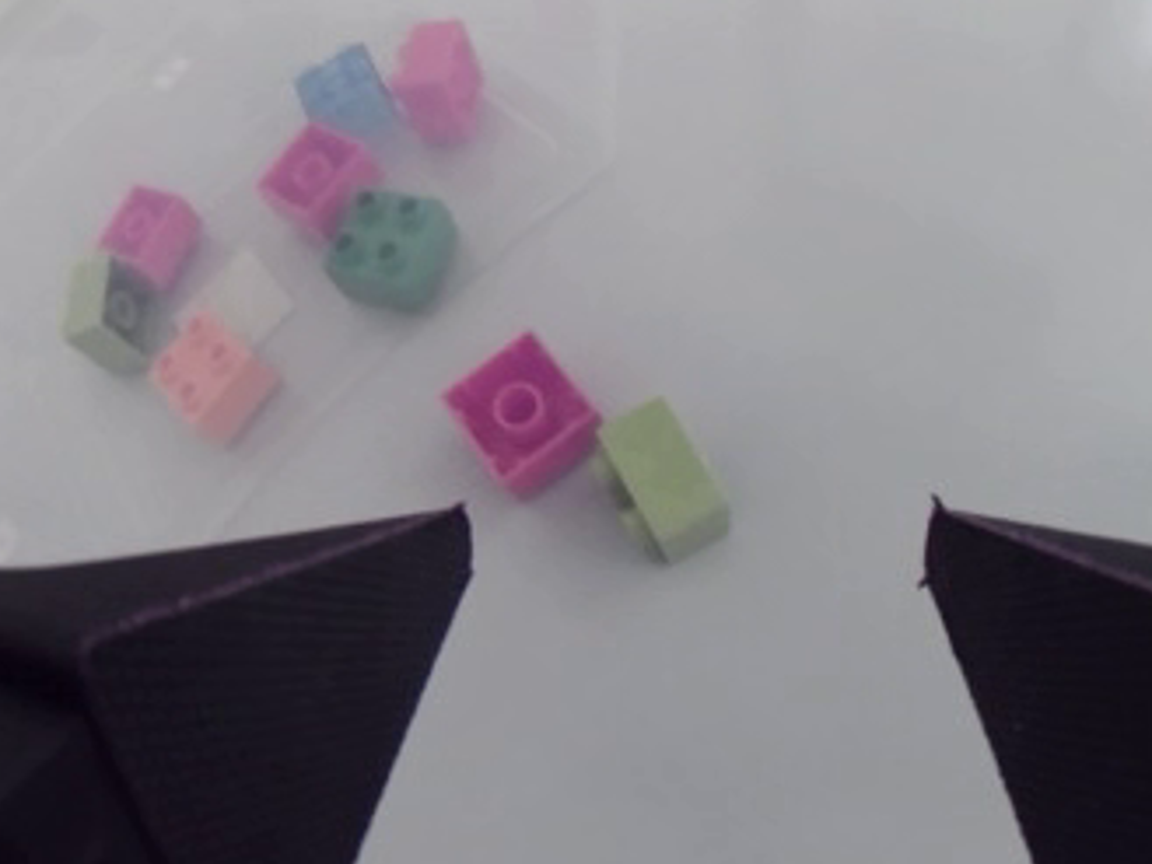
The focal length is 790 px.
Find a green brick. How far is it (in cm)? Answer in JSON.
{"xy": [390, 253], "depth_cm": 22.7}
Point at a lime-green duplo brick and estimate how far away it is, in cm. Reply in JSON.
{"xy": [646, 463], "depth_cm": 18.3}
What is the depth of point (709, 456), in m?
0.215
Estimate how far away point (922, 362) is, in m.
0.224
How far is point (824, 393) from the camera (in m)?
0.222
